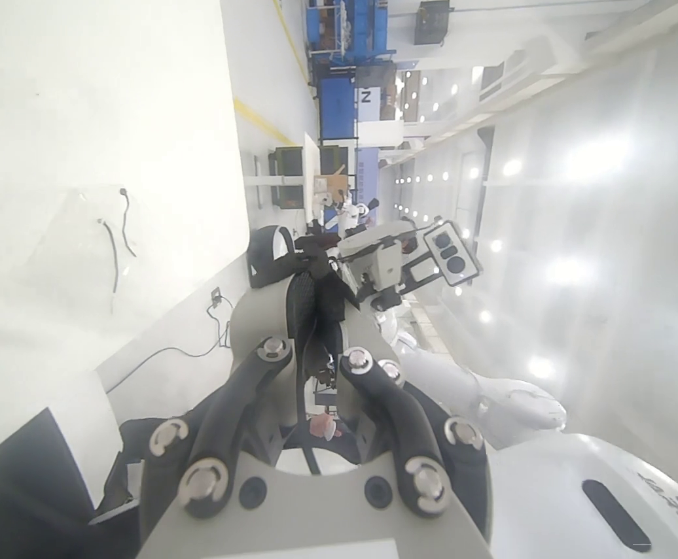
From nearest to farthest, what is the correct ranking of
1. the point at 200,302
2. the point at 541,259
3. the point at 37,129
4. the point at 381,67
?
the point at 37,129 → the point at 200,302 → the point at 541,259 → the point at 381,67

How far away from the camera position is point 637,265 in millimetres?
3651

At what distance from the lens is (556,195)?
15.137 ft

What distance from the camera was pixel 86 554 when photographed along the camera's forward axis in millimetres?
455

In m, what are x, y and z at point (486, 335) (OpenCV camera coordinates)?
(2.791, 1.071, 5.728)

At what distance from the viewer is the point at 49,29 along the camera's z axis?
22.8cm

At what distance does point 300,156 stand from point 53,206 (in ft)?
10.108

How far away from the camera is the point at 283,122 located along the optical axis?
12.011 feet

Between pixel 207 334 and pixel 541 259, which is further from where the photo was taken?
pixel 541 259

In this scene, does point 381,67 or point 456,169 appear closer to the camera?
point 381,67

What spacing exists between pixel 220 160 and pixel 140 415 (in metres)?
1.212

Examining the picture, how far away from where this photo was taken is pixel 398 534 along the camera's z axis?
2.10 inches

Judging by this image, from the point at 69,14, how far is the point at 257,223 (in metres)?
2.602

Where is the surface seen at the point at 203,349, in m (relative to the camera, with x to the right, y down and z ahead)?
(-0.837, 0.430, 1.733)

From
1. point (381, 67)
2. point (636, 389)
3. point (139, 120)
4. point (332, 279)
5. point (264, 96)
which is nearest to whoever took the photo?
point (332, 279)

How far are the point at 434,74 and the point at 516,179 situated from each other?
9.477ft

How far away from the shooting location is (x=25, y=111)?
20.9cm

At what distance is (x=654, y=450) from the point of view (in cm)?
339.3

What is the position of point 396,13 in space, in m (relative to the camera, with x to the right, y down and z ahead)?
(0.894, -4.267, 4.835)

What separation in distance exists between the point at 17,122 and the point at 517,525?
1.932ft

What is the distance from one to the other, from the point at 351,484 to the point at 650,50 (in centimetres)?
583.8

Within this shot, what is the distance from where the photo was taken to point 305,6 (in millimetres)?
4777

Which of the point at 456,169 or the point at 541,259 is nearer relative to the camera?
the point at 541,259
